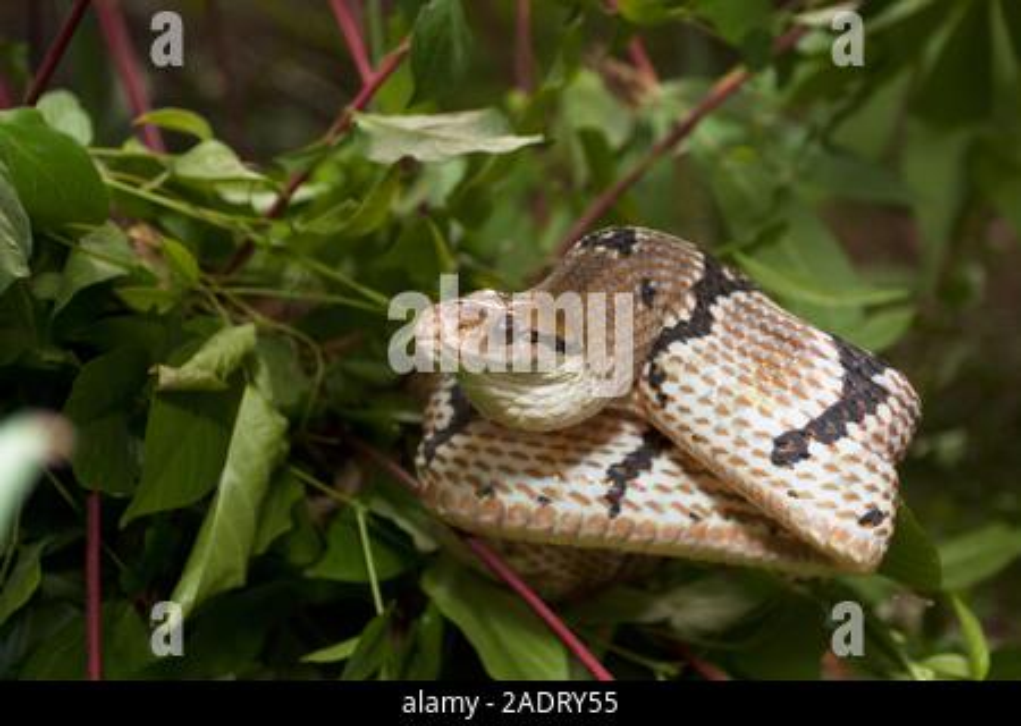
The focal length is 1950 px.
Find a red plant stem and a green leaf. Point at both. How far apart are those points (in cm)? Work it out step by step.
Red plant stem: pixel (495, 568), depth ≈ 44.2 cm
Green leaf: pixel (234, 504), depth ≈ 42.3 cm
Difference in the image plane ≈ 5.9 cm
Depth difference = 44.2 - 42.3 = 1.9 cm
Distance = √(difference in the image plane² + depth difference²) = √(5.9² + 1.9²) = 6.2 cm
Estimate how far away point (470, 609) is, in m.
0.46
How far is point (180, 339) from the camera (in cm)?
43.6
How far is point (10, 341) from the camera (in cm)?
42.2
